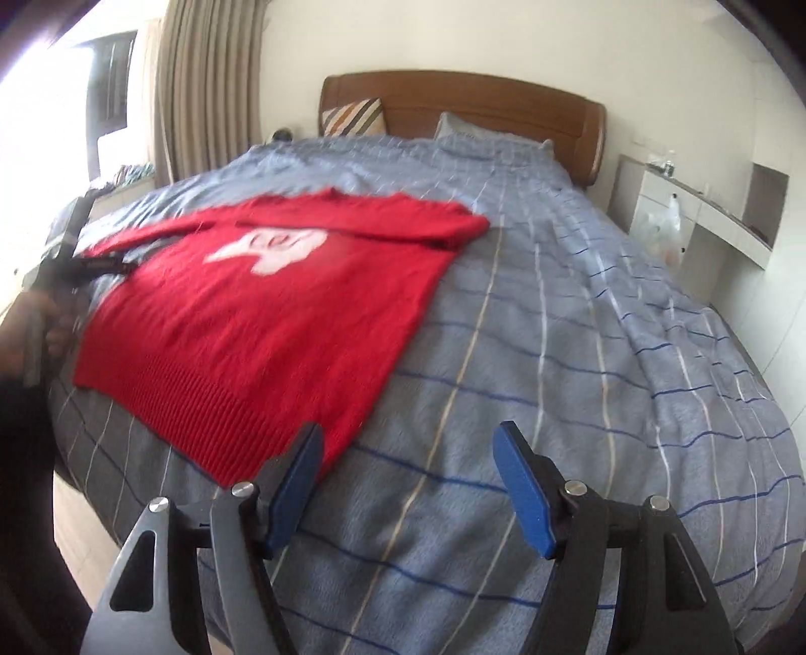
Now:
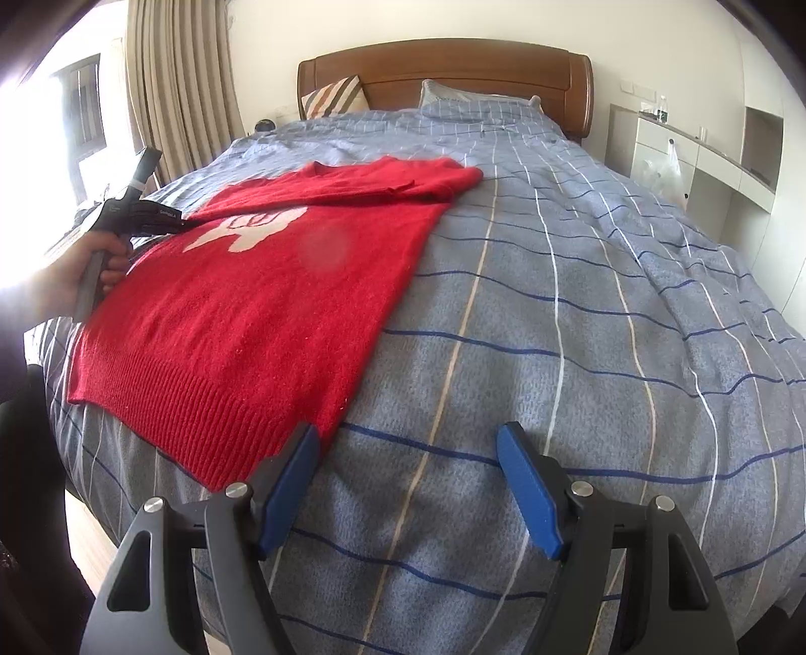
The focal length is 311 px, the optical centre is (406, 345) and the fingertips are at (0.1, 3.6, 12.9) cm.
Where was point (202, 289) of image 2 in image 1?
[228, 305]
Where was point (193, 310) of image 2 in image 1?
[219, 323]
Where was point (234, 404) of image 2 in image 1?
[258, 419]
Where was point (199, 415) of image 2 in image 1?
[220, 423]
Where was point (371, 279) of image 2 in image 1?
[385, 322]
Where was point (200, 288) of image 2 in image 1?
[225, 303]
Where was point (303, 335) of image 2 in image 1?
[325, 364]
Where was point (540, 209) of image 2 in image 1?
[538, 265]
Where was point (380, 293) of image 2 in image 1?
[392, 337]
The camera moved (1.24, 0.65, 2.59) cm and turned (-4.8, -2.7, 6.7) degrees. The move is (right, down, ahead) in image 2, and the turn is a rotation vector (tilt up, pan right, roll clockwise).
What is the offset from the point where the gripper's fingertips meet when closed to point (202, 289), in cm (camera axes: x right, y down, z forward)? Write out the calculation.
In image 1: (228, 305)
Lens distortion: too large to triangulate
Depth ≈ 17.0 cm
Right of the camera ≈ -13.4 cm
Down from the camera ≈ -3.7 cm
Offset = (right, down, depth) - fingertips = (-13.4, -3.7, 17.0) - (0.1, 3.6, 12.9) = (-13.5, -7.3, 4.1) cm
Is that point where the fingertips would close? no
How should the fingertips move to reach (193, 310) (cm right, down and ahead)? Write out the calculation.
In image 1: (219, 323)
Lens distortion: too large to triangulate
Depth ≈ 15.7 cm
Right of the camera ≈ -13.1 cm
Down from the camera ≈ -2.2 cm
Offset = (right, down, depth) - fingertips = (-13.1, -2.2, 15.7) - (0.1, 3.6, 12.9) = (-13.2, -5.8, 2.8) cm
Is that point where the fingertips would close? no
